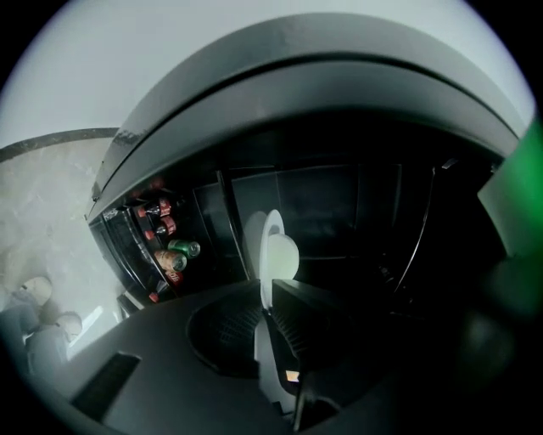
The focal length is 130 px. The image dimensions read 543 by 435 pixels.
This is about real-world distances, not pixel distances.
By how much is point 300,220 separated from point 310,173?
123 millimetres

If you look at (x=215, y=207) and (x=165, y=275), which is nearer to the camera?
(x=165, y=275)

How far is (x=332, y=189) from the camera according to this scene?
290 millimetres

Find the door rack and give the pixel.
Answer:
(127, 247)

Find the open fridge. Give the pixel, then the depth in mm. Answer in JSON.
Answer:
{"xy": [356, 212], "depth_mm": 293}

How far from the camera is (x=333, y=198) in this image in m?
0.297

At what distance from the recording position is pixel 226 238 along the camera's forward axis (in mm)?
414

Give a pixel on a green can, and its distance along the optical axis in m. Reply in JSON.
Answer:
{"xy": [184, 249], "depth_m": 0.343}

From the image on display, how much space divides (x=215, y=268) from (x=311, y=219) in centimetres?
33.5

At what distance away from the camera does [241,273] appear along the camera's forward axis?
344mm

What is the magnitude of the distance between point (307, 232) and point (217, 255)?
316mm

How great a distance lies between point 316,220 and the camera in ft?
1.071

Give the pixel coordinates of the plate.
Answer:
(273,234)

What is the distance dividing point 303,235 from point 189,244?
0.349 metres

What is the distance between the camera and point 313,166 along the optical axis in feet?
0.921

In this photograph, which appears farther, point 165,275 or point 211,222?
point 211,222

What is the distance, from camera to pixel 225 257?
413 mm

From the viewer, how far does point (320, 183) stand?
292 millimetres

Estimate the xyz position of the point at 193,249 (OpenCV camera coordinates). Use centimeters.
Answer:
(-24.8, 10.1, 36.6)

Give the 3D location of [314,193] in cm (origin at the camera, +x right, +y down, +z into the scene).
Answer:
(10.5, -6.1, 30.3)
